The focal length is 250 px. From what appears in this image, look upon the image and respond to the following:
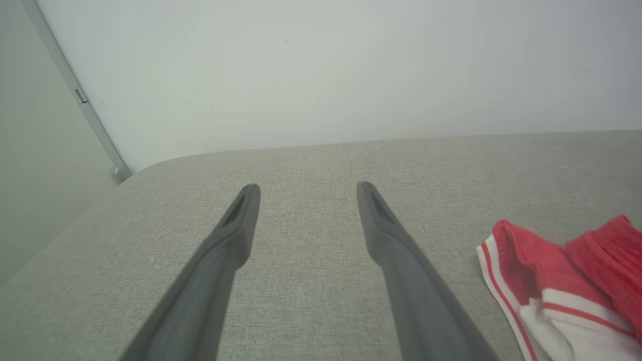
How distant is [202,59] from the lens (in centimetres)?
55.6

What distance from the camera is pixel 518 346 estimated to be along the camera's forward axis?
5.94 inches

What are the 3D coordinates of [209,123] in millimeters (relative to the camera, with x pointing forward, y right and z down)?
(645, -292, -130)

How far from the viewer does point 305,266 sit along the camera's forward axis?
8.52 inches

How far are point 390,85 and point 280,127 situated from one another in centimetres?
28.3

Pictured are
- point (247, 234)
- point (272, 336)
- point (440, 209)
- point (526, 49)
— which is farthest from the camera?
point (526, 49)

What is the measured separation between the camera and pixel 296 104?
59.2cm

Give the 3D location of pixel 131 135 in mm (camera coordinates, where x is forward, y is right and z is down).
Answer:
(689, -543, -107)

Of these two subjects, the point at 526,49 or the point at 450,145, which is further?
the point at 526,49

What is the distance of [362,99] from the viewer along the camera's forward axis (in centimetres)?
57.1

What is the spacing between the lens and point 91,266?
0.246 m

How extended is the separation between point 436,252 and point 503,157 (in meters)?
0.214

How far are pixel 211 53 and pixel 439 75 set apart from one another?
51.0 centimetres

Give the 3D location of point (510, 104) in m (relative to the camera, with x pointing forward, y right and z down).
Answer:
(0.550, 0.436, -0.158)

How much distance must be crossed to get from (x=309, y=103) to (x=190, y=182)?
1.087 feet

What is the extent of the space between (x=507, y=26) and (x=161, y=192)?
0.697 metres

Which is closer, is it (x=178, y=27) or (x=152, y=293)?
(x=152, y=293)

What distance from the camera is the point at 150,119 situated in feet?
2.151

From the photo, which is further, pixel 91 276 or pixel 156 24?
pixel 156 24

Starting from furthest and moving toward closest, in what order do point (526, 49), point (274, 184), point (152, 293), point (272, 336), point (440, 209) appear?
point (526, 49)
point (274, 184)
point (440, 209)
point (152, 293)
point (272, 336)

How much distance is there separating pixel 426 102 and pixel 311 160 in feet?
1.125

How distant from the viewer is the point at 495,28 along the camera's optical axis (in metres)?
0.475

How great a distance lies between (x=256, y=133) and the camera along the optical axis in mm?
644
